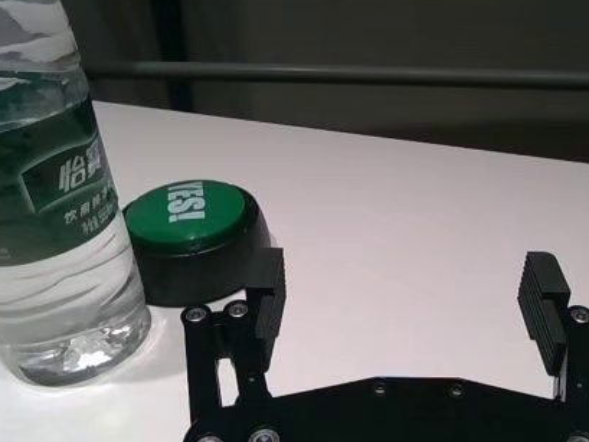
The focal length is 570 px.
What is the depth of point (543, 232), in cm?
34.0
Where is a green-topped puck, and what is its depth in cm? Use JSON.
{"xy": [198, 232], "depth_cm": 26.7}
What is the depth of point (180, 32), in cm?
81.3
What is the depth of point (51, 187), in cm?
19.9
